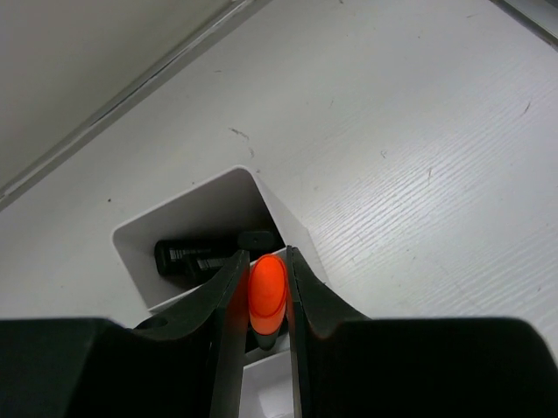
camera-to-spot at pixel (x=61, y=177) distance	41.7 cm
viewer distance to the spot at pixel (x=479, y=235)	26.4 cm
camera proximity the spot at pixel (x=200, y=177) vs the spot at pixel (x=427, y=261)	The spot at pixel (x=427, y=261)
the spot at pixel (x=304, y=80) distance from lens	34.9 cm
